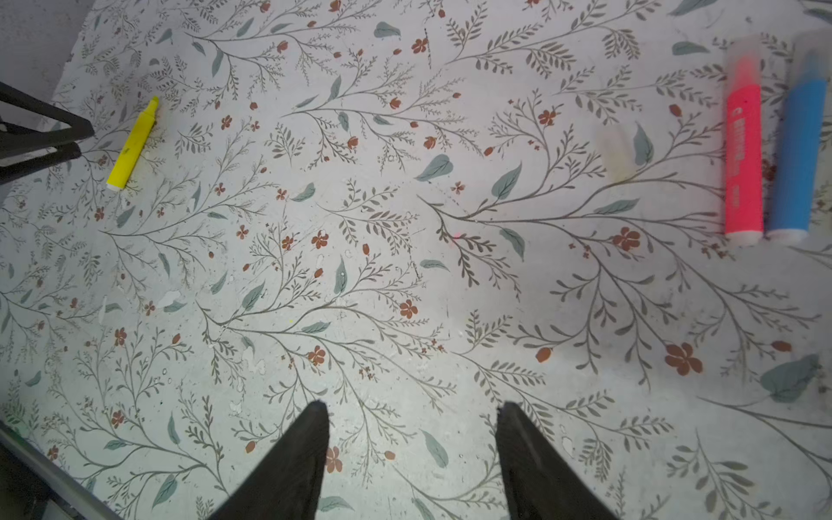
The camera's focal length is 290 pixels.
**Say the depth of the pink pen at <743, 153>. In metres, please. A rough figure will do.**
~0.18 m

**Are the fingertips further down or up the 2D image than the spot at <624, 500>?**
Up

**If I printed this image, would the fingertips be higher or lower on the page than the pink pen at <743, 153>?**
Lower

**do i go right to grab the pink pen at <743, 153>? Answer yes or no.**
Yes

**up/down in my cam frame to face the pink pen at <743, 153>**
Up

